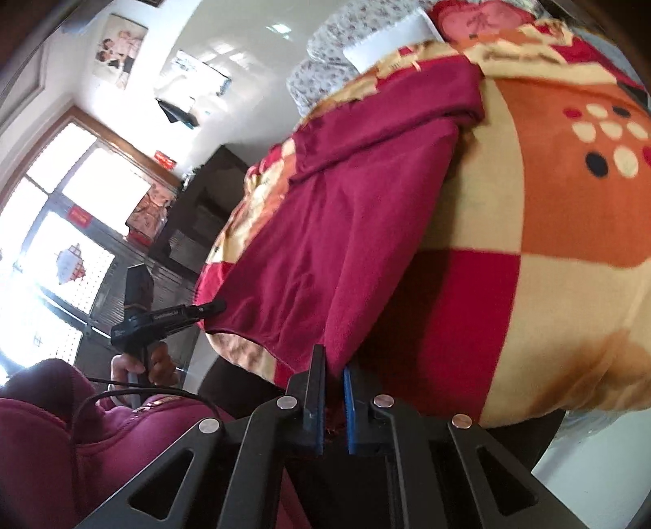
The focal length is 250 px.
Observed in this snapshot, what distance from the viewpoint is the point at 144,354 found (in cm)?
26.6

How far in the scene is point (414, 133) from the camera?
0.260m

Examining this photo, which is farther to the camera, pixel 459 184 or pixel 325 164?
pixel 325 164

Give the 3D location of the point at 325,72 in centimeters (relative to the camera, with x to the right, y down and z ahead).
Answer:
(-0.7, -99.0, 83.7)

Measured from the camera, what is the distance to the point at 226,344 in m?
0.393

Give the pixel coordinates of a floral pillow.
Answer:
[326,61]

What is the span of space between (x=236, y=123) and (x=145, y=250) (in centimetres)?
147.6

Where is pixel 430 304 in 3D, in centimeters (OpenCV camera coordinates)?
(7.6, 1.2, 17.4)

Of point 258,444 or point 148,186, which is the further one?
point 148,186

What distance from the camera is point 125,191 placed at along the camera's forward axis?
5.914 feet

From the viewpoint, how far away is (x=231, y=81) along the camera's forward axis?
119.1 centimetres

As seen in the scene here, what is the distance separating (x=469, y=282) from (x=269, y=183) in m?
0.577

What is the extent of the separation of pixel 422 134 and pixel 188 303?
2607 millimetres

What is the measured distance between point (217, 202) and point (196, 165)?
0.511 m

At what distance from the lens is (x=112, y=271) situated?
1.730 m

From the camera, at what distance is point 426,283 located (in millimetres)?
184

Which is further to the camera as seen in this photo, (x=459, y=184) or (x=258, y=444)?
(x=459, y=184)

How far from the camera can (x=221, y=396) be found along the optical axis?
0.344 meters
